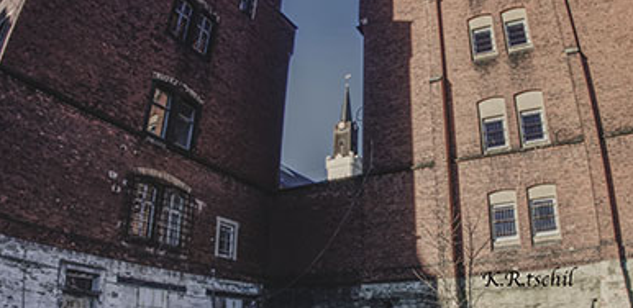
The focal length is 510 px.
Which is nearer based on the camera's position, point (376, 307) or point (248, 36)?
point (376, 307)

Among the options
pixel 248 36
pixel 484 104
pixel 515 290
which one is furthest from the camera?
pixel 248 36

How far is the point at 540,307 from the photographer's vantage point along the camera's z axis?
45.4 ft

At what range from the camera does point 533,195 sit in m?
15.0

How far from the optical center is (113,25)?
49.5 feet

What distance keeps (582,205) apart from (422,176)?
503 centimetres

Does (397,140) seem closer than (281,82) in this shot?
Yes

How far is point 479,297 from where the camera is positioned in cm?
1469

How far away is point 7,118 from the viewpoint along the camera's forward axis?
1246 centimetres

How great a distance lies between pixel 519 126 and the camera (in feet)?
52.3

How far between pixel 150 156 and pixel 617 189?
43.9 ft

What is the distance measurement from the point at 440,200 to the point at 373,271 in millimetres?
3086

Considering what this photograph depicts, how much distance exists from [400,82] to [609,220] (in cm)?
836

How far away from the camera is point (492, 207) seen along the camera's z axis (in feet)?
51.1

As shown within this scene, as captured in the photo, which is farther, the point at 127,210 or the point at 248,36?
the point at 248,36

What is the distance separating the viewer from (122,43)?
1523 cm

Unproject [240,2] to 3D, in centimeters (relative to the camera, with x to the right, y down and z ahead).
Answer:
(-285, -589, 2008)

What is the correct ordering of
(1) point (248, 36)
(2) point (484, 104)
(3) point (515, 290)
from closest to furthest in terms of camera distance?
1. (3) point (515, 290)
2. (2) point (484, 104)
3. (1) point (248, 36)

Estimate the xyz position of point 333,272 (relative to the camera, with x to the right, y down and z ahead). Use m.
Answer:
(0.67, 3.87, 17.36)

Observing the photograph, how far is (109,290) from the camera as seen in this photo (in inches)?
529

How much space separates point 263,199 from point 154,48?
644cm

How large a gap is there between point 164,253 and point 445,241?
314 inches

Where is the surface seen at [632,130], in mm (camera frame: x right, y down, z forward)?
(9484, -678, 14204)
